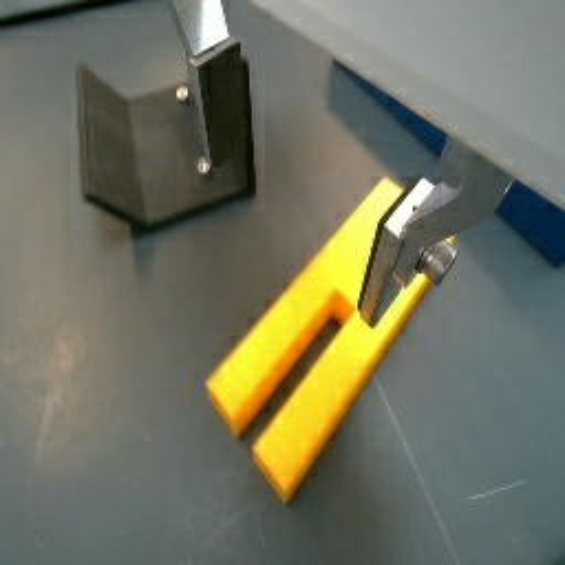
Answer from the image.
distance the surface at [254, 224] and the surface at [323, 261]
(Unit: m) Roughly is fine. approx 0.06 metres
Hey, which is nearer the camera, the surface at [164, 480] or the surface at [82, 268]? The surface at [164, 480] is closer to the camera.
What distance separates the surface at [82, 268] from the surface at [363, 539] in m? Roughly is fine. 0.20 metres
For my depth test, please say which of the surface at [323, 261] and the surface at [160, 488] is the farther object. The surface at [323, 261] is more distant.
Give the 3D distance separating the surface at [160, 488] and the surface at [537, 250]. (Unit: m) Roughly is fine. Roughly 0.25 metres in a straight line.
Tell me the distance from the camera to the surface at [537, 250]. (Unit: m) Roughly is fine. Maybe 0.22 metres.
